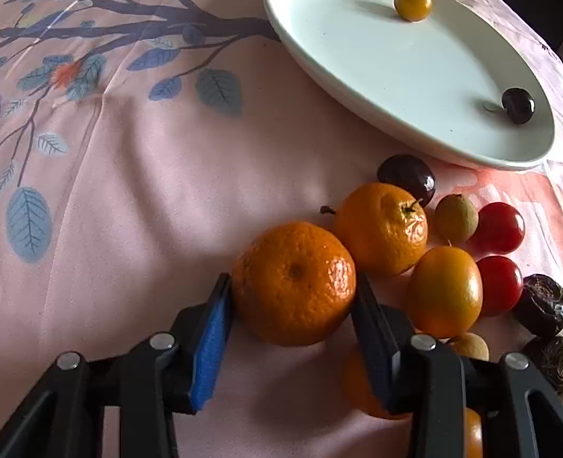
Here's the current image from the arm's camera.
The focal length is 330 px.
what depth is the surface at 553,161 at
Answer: 20.7 centimetres
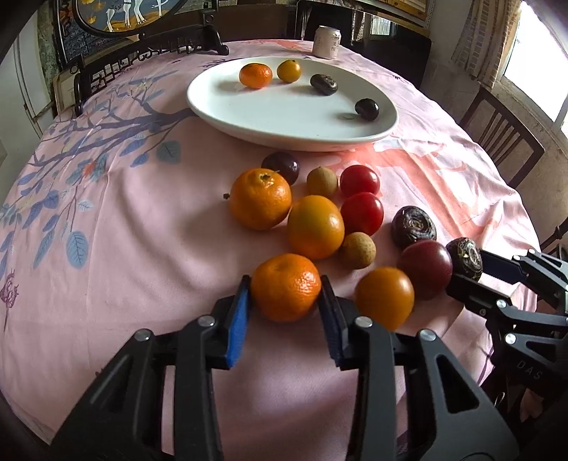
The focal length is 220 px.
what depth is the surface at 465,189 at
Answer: 19.9 centimetres
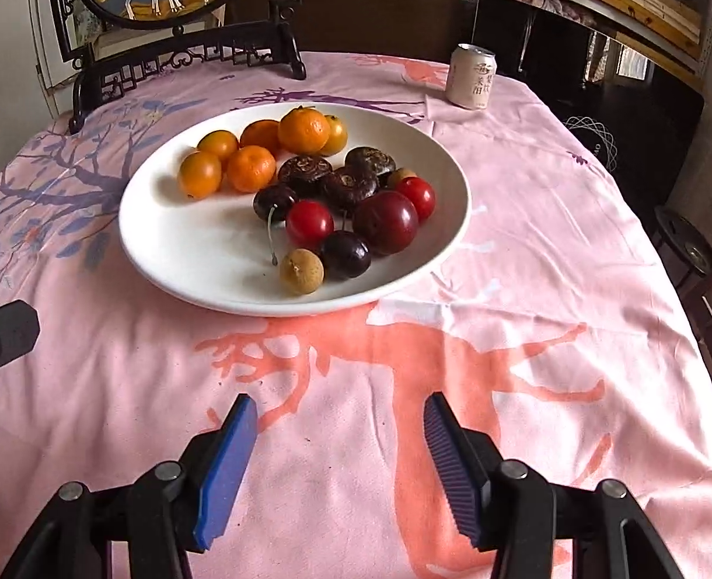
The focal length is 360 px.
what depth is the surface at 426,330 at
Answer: 20.2 centimetres
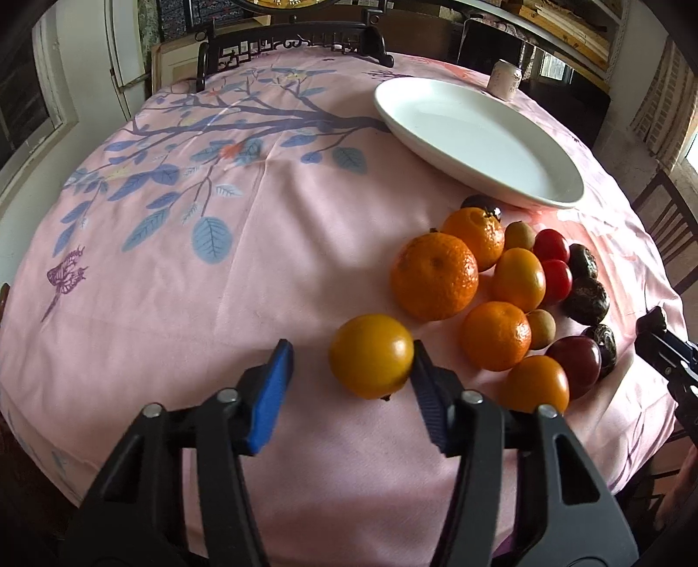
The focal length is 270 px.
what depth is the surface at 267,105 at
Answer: 27.0 centimetres
